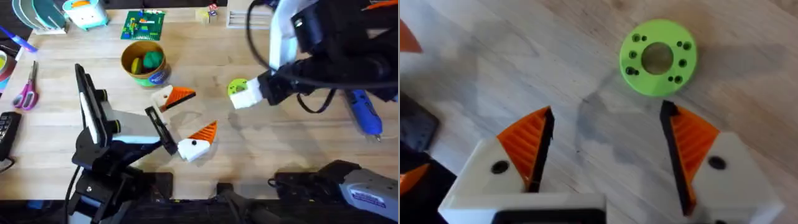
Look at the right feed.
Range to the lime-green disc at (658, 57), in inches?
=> approximately 11.3 inches
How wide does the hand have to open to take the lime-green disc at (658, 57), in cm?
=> approximately 9.2 centimetres
